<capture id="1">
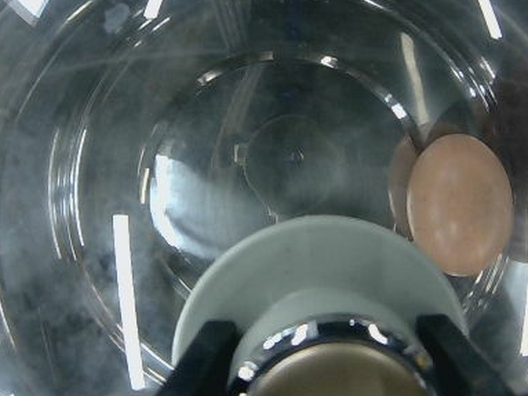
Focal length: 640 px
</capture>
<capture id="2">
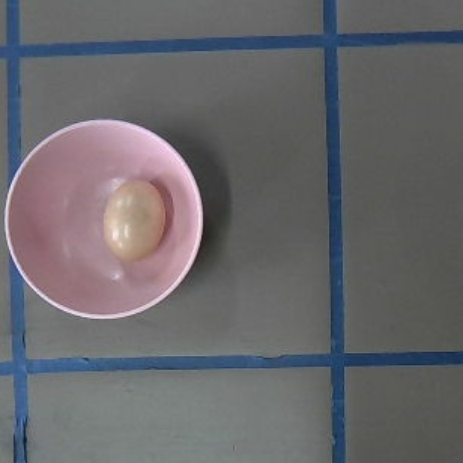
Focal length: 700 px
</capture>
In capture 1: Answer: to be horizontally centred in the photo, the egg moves left.
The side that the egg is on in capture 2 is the left.
